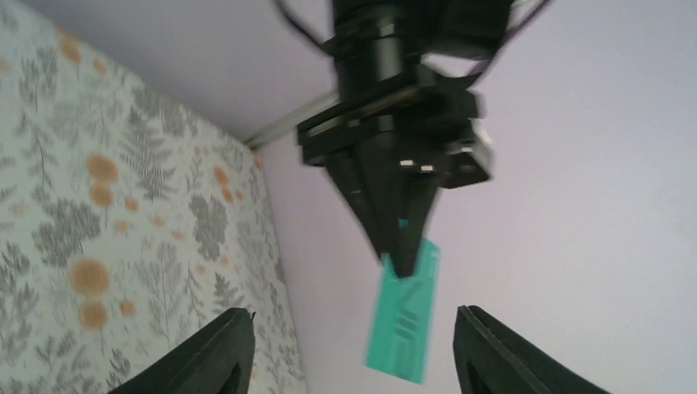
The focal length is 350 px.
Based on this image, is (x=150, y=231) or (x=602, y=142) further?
(x=602, y=142)

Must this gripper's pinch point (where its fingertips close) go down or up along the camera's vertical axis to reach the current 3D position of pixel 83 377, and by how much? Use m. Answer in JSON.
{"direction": "down", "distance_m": 0.137}

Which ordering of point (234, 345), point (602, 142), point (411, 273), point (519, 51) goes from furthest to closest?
point (519, 51)
point (602, 142)
point (411, 273)
point (234, 345)

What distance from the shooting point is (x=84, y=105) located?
18.14 inches

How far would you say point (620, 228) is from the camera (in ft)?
1.698

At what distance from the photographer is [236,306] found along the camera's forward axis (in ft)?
1.856

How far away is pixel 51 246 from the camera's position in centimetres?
35.6

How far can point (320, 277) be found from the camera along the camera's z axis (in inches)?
27.55

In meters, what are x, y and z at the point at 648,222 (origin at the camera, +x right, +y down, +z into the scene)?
(0.433, 0.032, 0.505)

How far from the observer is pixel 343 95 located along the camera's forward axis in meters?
0.208

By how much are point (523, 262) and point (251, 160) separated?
23.28 inches

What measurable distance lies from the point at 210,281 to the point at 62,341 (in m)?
0.213

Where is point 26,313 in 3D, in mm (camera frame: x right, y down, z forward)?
(-293, 102, 317)

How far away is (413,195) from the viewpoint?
0.211 m

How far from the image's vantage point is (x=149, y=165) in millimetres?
521

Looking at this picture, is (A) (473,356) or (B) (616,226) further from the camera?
(B) (616,226)

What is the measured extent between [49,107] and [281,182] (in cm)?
44.7

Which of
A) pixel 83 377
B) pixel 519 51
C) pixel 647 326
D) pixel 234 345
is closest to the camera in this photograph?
pixel 234 345

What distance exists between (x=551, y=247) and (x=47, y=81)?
2.394 ft

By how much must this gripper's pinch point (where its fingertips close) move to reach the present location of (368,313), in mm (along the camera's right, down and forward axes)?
(32, 171, 544)

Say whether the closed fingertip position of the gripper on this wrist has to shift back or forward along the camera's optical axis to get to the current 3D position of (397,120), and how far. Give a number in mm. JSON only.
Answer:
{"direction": "forward", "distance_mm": 92}

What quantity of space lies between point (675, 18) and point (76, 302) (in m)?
0.919

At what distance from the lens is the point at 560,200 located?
56.0 cm

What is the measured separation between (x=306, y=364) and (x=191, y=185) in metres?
0.387

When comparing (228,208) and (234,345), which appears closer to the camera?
(234,345)

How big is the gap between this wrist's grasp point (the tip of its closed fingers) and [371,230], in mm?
106

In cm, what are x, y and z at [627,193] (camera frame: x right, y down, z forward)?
(41.8, -1.0, 52.6)
